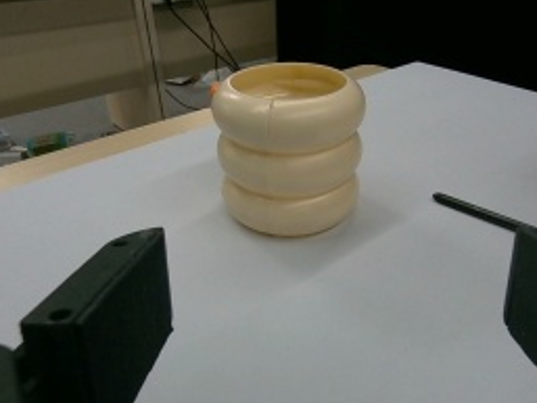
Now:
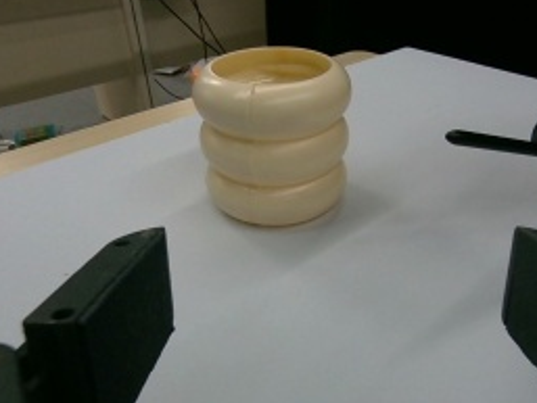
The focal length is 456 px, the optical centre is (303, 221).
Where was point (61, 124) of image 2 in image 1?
[73, 132]
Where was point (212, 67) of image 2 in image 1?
[230, 82]
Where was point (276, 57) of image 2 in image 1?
[293, 73]
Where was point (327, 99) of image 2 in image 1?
[342, 114]
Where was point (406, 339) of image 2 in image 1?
[418, 349]
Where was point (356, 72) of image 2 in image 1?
[367, 85]
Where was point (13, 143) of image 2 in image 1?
[25, 149]
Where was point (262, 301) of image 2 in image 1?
[277, 310]
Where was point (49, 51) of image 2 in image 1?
[63, 60]
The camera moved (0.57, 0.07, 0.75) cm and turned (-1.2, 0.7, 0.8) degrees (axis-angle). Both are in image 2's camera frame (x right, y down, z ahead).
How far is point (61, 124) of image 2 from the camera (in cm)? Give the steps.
In image 1: (73, 132)
Lens distortion: small
With the camera's turn undone = (73, 132) rotated by (1.2, -0.7, -0.8) degrees = (64, 125)
Disparity in x = 64 − 61 = 3 px, too small to triangulate
Depth by eye ≈ 207.7 cm
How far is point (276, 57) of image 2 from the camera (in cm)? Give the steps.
In image 1: (293, 73)
Lens distortion: small
With the camera's turn undone = (293, 73) rotated by (1.2, -0.7, -0.8) degrees = (285, 63)
Disparity in x = 285 − 276 = 9 px, too small to triangulate
Depth by eye ≈ 32.8 cm
